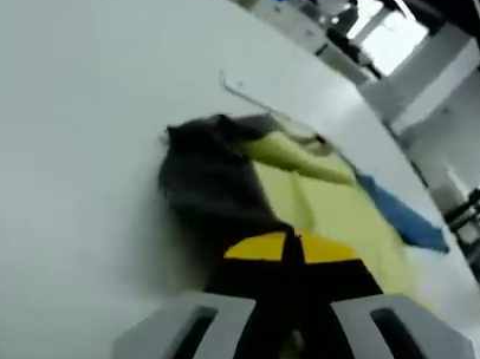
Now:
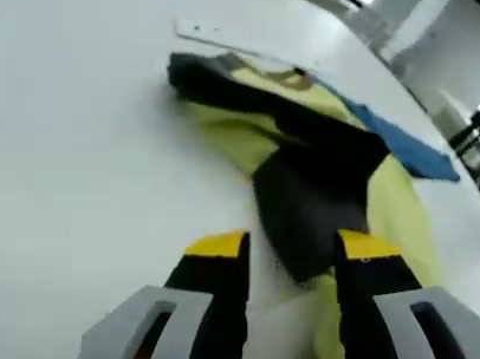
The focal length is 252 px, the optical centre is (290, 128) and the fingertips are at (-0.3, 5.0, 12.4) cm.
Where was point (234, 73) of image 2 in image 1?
[268, 133]
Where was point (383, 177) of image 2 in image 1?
[376, 238]
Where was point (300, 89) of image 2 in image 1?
[319, 155]
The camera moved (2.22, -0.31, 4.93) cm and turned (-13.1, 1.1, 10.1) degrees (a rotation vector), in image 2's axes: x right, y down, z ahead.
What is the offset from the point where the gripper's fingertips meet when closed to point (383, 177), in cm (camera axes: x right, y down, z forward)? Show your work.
In image 1: (376, 238)
Lens distortion: too large to triangulate
Depth ~ 29.0 cm
Right of the camera ~ 11.5 cm
Down from the camera ~ 6.1 cm
From the fingertips = (right, down, depth) - fingertips = (11.5, 6.1, 29.0) - (-0.3, 5.0, 12.4) = (11.8, 1.1, 16.6) cm
Between the fingers? no
